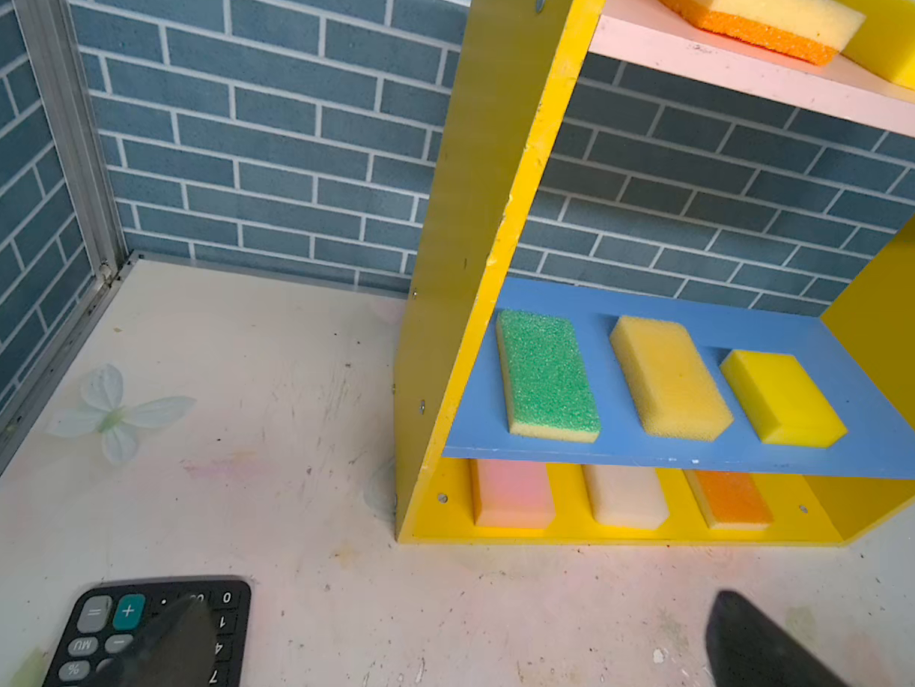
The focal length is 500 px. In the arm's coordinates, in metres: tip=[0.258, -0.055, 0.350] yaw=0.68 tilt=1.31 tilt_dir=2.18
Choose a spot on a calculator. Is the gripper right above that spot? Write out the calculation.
Calculator: at (115, 611)
Where the gripper would land: below the picture
Offset right in the picture ≈ -0.159 m
Offset up in the picture ≈ 0.108 m
Picture right, in the arm's axes = (cos(yaw), sin(yaw)) = (cos(0.68), sin(0.68)) = (0.778, 0.629)
Picture up, in the arm's axes = (-sin(yaw), cos(yaw)) = (-0.629, 0.778)
Move = offset right * picture right + offset up * picture up = -0.159 * (0.778, 0.629) + 0.108 * (-0.629, 0.778) = (-0.192, -0.016) m
Goal = tip + move = (0.258, -0.055) + (-0.192, -0.016) = (0.066, -0.071) m
Length of the move = sqrt((-0.192)^2 + (-0.016)^2) = 0.193 m
Lined up (within 0.02 m)? 0.193 >= 0.02, so no
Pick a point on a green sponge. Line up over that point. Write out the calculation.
Green sponge: at (544, 374)
Where the gripper would land: below the picture
Offset right in the picture ≈ 0.127 m
Offset up in the picture ≈ 0.241 m
Picture right, in the arm's axes = (cos(yaw), sin(yaw)) = (cos(0.68), sin(0.68)) = (0.778, 0.629)
Picture up, in the arm's axes = (-sin(yaw), cos(yaw)) = (-0.629, 0.778)
Move = offset right * picture right + offset up * picture up = 0.127 * (0.778, 0.629) + 0.241 * (-0.629, 0.778) = (-0.053, 0.267) m
Goal = tip + move = (0.258, -0.055) + (-0.053, 0.267) = (0.205, 0.212) m
Length of the move = sqrt((-0.053)^2 + 0.267^2) = 0.272 m
Already lined up (within 0.02 m)? 0.272 >= 0.02, so no
